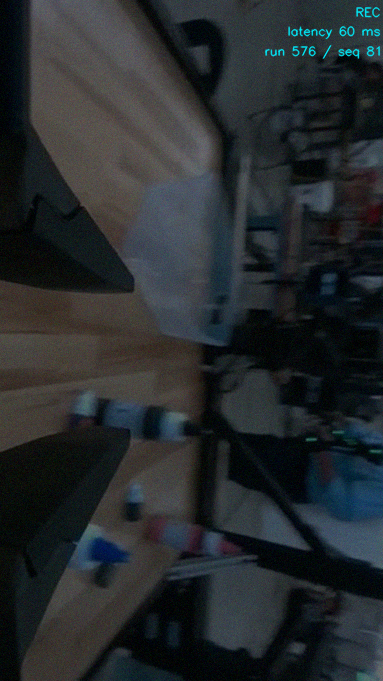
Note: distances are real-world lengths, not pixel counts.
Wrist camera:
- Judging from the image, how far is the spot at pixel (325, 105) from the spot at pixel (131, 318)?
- 495cm
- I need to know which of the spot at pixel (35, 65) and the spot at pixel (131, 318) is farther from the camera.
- The spot at pixel (131, 318)
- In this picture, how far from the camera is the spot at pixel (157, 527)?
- 59cm
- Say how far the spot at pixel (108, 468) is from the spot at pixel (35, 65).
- 35cm
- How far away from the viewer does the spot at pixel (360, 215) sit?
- 426cm
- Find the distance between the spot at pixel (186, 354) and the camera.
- 68cm
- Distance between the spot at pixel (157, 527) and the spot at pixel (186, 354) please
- 26cm
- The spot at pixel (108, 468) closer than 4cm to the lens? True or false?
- False
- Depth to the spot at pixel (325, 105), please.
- 448cm
